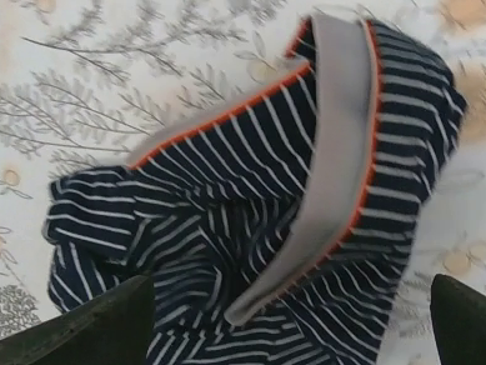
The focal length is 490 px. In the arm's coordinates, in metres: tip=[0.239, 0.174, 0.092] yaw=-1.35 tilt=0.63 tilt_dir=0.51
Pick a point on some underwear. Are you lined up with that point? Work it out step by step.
Underwear: pixel (271, 208)
Where the gripper would land, going straight down: (304, 267)
Offset right in the picture: about -0.019 m
Offset up in the picture: about 0.013 m
Picture right, in the arm's axes = (cos(yaw), sin(yaw)) = (cos(-1.35), sin(-1.35)) = (0.219, -0.976)
Picture up, in the arm's axes = (-sin(yaw), cos(yaw)) = (0.976, 0.219)
Move = offset right * picture right + offset up * picture up = -0.019 * (0.219, -0.976) + 0.013 * (0.976, 0.219) = (0.009, 0.021) m
Target = tip + move = (0.239, 0.174) + (0.009, 0.021) = (0.248, 0.195) m
Length of the move = sqrt(0.009^2 + 0.021^2) = 0.023 m
Lined up (within 0.02 m)? 0.023 >= 0.02, so no
